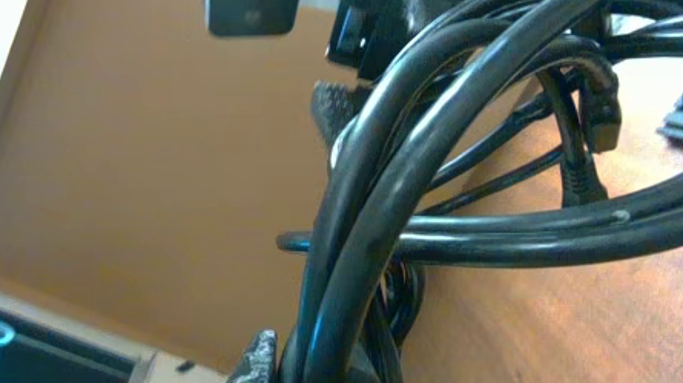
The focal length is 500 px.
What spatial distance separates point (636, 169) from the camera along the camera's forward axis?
0.60m

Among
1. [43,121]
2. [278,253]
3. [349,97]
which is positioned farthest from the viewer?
[278,253]

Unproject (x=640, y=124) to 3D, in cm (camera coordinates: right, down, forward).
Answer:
(36.6, -8.2, 62.5)

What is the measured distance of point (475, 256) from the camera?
0.08m

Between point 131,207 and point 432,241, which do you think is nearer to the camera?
point 432,241

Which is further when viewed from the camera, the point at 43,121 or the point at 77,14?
the point at 43,121

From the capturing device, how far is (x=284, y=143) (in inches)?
34.74

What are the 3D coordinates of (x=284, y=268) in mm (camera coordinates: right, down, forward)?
(-111, 150, 966)

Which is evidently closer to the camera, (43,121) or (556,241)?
(556,241)

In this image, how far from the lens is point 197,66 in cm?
80.5

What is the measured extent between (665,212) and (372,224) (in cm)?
4.5

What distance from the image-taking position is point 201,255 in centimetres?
92.6

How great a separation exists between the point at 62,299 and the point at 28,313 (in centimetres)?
6.9

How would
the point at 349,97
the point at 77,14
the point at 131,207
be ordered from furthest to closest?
the point at 131,207
the point at 77,14
the point at 349,97

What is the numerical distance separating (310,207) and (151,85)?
1.158ft

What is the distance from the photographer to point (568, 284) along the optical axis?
617 millimetres

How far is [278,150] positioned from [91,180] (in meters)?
0.33

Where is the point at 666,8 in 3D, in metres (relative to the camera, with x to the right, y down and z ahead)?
(0.063, -0.036, 0.099)

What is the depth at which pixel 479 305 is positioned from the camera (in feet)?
2.46

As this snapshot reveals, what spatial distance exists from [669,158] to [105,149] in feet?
2.65

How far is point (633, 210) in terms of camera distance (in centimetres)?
7.8

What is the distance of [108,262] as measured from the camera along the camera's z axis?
895mm

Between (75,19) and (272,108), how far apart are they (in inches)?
13.19
